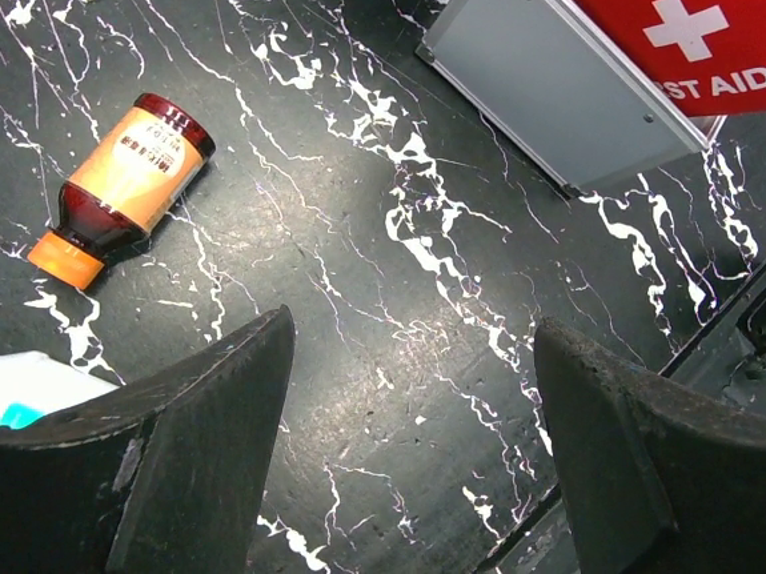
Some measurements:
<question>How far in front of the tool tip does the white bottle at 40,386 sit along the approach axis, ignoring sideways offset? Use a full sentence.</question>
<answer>Along the gripper's pointing direction, the white bottle at 40,386 lies ahead of the fingertips by 0.020 m.</answer>
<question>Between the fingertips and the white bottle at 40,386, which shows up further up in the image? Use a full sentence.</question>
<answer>In the image, the fingertips appear further up.</answer>
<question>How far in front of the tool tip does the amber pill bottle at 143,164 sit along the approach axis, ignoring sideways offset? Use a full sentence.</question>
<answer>Along the gripper's pointing direction, the amber pill bottle at 143,164 lies ahead of the fingertips by 0.112 m.</answer>
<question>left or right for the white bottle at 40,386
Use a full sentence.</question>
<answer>Aligning the TCP with the white bottle at 40,386 requires a shift to the left.</answer>
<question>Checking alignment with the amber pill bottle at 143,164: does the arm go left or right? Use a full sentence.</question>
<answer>Relative to the end effector, the amber pill bottle at 143,164 falls on the left.</answer>
